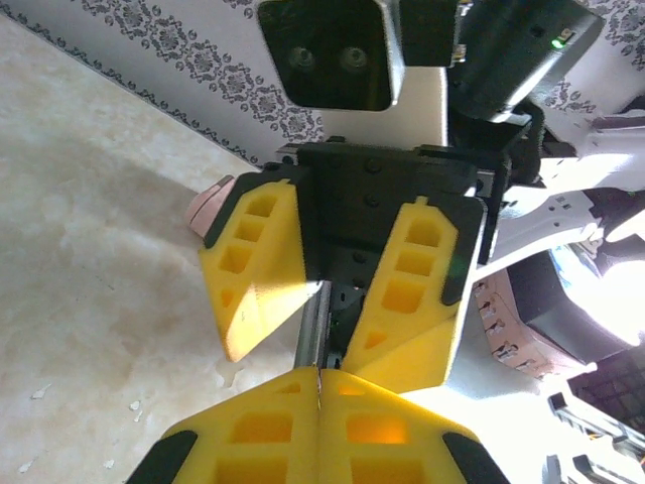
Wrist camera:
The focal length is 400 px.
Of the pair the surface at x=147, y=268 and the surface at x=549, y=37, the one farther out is the surface at x=147, y=268.
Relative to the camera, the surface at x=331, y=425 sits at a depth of 66 millimetres.
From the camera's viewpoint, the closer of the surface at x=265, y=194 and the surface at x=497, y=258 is the surface at x=265, y=194.
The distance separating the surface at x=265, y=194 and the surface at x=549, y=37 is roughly 140 millimetres.
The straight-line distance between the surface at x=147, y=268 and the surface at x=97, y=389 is 138 millimetres.
